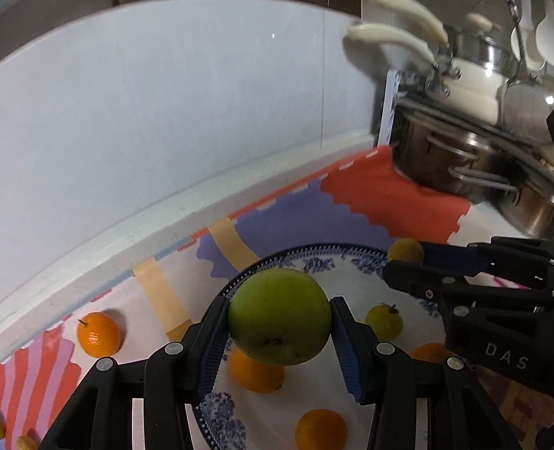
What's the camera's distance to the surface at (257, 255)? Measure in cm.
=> 24.0 cm
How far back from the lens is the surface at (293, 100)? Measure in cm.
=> 25.7 cm
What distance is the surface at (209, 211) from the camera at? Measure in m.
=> 0.242 m
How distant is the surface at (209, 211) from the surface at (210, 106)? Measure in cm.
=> 10.4 cm
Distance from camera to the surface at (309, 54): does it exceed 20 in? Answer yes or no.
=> no
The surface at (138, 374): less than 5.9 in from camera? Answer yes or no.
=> yes
